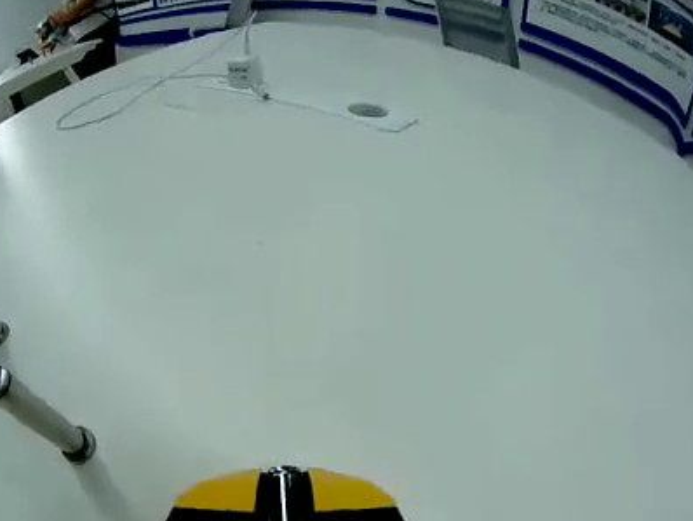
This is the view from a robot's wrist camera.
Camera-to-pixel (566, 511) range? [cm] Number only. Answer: 10.4
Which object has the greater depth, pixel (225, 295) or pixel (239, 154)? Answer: pixel (239, 154)
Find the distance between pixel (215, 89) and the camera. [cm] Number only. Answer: 41.4
